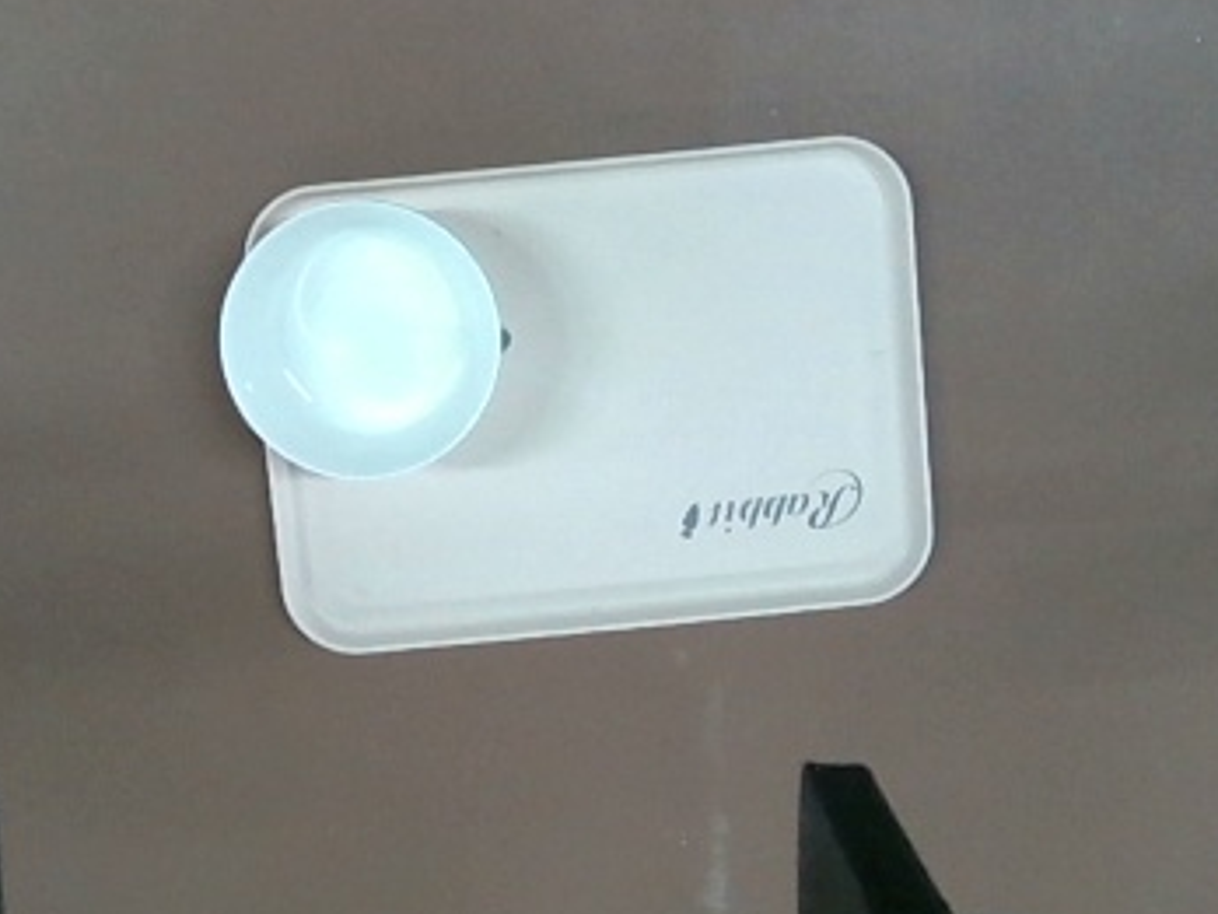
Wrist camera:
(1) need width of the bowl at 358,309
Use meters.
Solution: about 0.119 m
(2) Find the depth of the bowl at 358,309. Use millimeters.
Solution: about 609 mm
